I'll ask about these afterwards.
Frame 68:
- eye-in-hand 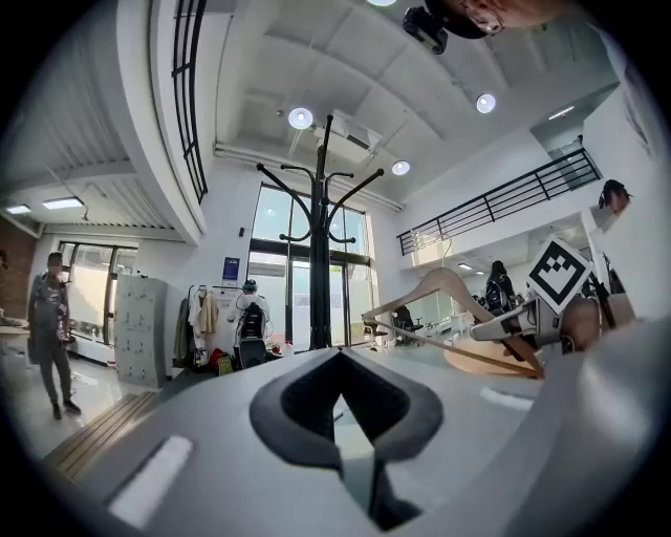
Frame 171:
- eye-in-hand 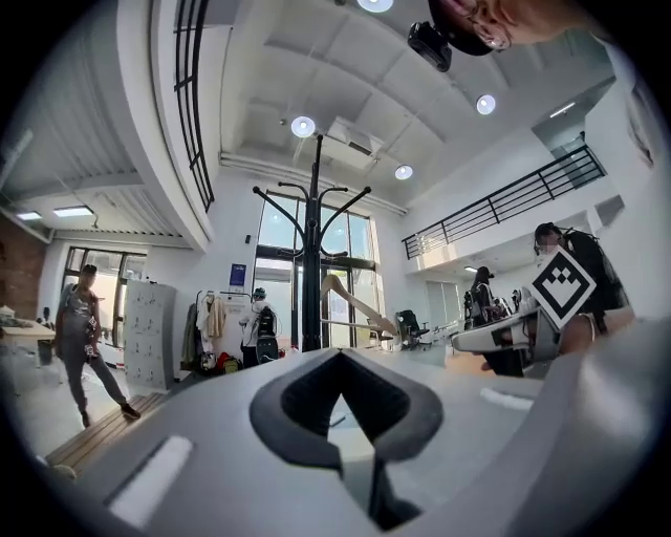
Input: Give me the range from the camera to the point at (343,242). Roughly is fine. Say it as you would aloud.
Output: four hundred twenty-one centimetres
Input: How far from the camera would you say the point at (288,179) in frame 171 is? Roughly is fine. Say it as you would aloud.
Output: three hundred fifty-two centimetres
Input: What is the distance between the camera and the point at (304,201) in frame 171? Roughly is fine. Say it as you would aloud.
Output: four hundred two centimetres
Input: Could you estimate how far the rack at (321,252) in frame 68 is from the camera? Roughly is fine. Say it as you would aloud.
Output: thirty-nine centimetres
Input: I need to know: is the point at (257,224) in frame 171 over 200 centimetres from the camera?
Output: yes
